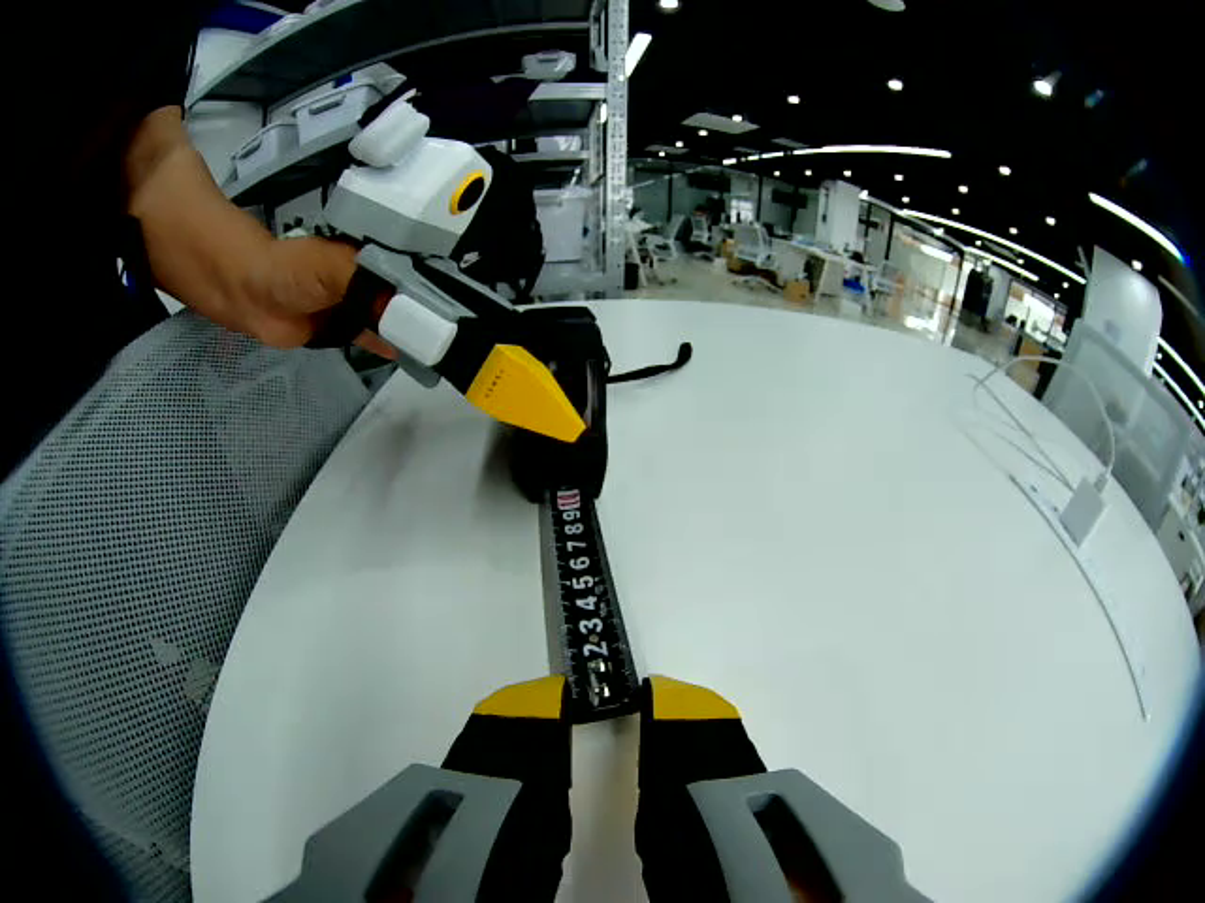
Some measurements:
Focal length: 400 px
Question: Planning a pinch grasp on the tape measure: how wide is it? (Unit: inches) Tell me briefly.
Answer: To grasp the tape measure, the gripper must open about 1 inch.

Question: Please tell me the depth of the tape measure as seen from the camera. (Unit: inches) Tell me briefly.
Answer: In this image, the depth of the tape measure is roughly 5 inches.

